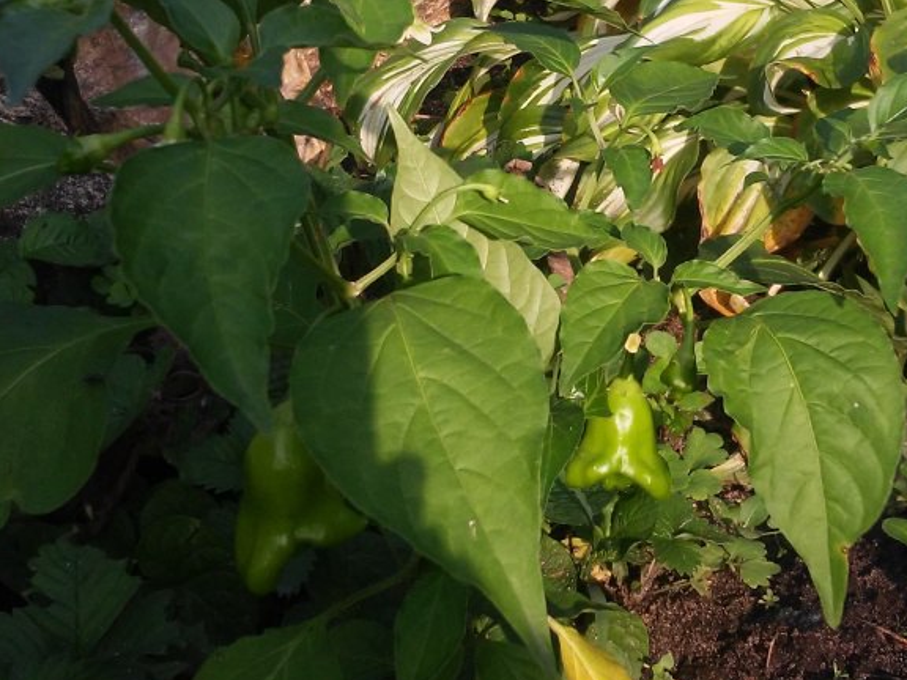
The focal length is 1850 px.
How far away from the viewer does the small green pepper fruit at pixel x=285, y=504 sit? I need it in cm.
Around 50 cm
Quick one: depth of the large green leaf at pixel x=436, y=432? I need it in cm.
Around 44 cm
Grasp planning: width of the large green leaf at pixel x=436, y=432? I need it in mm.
Around 54 mm
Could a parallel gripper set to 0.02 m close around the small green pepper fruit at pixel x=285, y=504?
No
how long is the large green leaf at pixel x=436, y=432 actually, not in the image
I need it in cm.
Around 9 cm
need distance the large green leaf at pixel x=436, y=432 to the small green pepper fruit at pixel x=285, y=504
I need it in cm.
Around 8 cm
